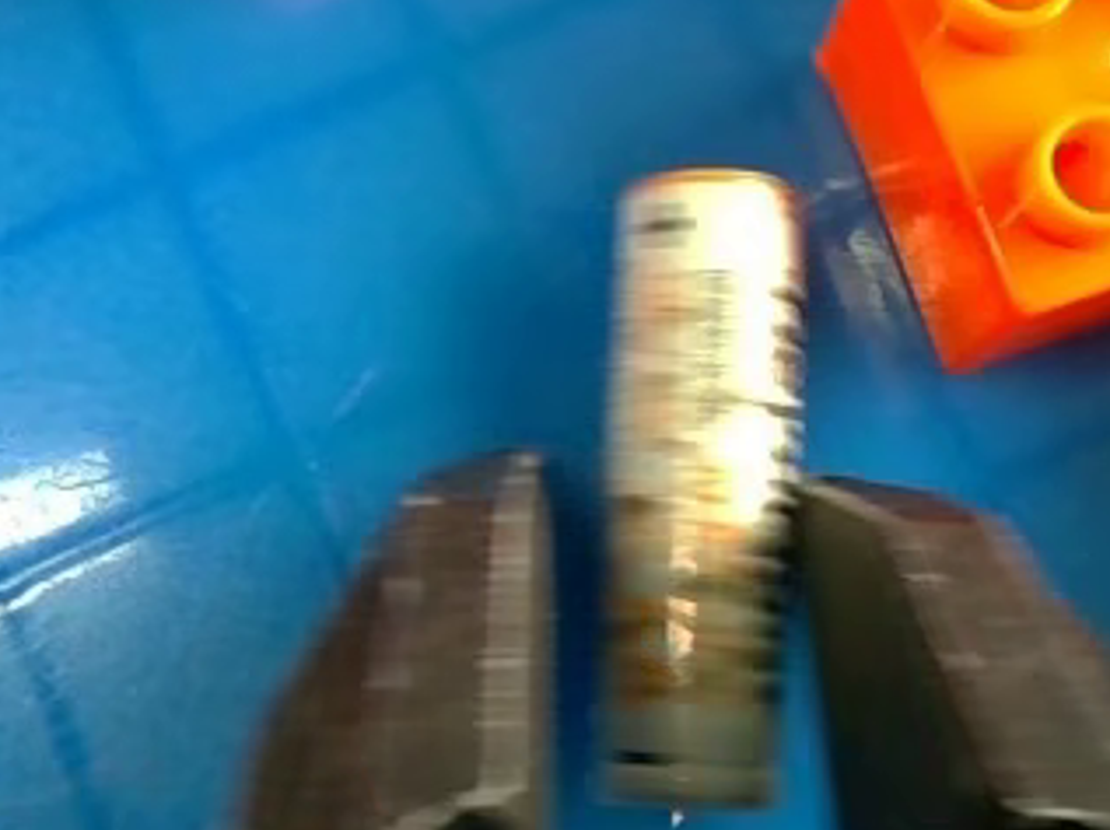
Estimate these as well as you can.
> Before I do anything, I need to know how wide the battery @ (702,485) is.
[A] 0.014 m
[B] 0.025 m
A
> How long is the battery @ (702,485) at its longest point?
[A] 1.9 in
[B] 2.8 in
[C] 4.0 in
A
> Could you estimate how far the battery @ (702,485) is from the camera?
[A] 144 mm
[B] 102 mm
B
